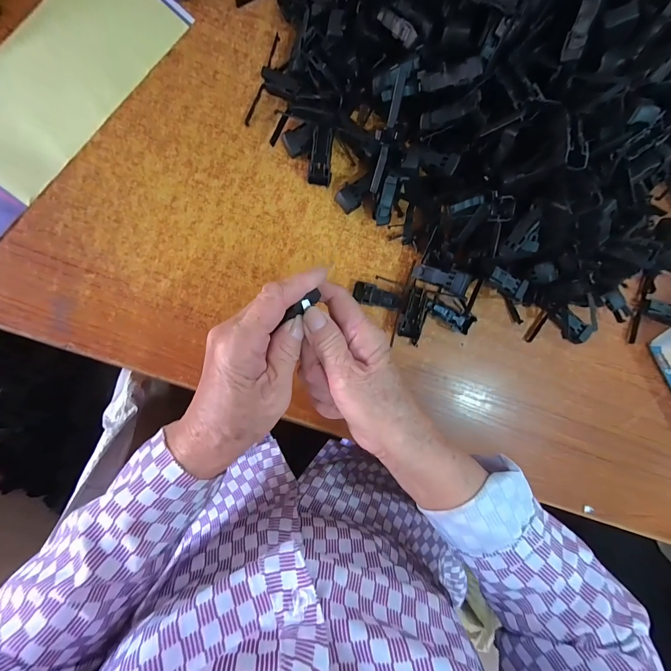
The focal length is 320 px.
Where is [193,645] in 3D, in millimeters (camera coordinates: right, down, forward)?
(-82, 179, 183)

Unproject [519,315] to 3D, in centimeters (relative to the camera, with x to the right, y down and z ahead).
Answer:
(19.1, -2.1, 33.0)

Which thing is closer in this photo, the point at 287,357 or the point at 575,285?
the point at 287,357

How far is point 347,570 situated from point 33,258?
13.79 inches

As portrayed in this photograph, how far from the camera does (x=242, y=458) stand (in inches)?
13.93

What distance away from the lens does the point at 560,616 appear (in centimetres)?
21.3

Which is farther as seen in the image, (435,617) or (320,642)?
(435,617)

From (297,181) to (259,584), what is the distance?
32.0 centimetres

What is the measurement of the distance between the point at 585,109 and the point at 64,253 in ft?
1.450

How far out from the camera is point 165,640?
18.2cm

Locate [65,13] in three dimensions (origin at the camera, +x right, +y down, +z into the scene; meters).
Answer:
(-0.223, -0.265, 0.262)

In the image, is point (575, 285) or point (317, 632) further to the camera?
point (575, 285)

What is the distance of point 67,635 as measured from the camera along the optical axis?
19.1 cm

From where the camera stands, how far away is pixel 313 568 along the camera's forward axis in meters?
0.215

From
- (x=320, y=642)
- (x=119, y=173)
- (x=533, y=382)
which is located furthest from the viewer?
(x=533, y=382)

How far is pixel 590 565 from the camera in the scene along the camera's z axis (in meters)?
0.223

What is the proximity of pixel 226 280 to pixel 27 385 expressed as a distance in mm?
422

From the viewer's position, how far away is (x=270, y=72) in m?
0.276

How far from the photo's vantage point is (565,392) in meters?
0.348

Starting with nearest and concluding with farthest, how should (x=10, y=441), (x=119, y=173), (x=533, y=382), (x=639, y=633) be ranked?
(x=639, y=633)
(x=119, y=173)
(x=533, y=382)
(x=10, y=441)

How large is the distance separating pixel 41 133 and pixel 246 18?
0.665ft

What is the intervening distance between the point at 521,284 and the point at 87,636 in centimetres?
41.0

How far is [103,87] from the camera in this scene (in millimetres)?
268
